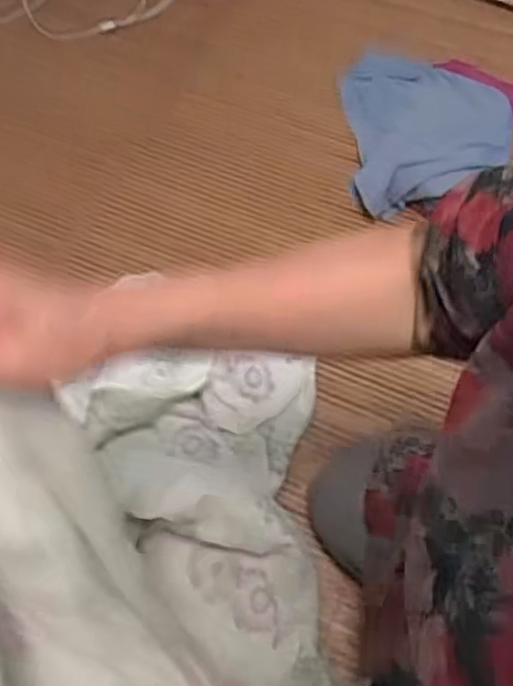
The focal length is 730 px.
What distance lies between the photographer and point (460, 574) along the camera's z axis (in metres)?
0.325

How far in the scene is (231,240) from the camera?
112.8cm

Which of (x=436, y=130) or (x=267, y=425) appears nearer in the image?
(x=267, y=425)

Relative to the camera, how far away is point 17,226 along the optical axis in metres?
1.135

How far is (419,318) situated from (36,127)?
983 mm

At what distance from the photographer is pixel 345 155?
3.620 feet

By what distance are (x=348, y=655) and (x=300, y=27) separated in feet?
3.534

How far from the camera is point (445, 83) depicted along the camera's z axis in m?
1.107

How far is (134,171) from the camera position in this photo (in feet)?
3.702

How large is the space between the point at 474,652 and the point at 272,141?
94.9 centimetres

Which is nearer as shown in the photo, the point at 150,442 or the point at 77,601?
the point at 77,601

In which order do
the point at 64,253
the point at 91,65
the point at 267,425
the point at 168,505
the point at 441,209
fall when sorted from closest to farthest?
the point at 441,209
the point at 168,505
the point at 267,425
the point at 64,253
the point at 91,65

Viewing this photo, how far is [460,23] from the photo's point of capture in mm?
1221

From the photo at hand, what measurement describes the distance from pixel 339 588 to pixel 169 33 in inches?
37.84

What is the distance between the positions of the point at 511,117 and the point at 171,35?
2.049 feet

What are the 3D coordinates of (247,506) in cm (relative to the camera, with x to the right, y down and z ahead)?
(-0.8, 16.9, 82.2)

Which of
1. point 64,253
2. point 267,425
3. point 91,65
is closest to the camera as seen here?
point 267,425

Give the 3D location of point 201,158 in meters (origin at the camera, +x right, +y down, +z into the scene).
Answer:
(-0.088, -0.296, 1.147)

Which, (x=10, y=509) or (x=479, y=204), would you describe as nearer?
(x=479, y=204)

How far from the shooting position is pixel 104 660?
0.436m

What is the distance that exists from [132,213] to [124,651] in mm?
766

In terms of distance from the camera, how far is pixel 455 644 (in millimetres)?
320

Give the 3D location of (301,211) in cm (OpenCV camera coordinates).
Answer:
(7.1, -20.9, 113.6)
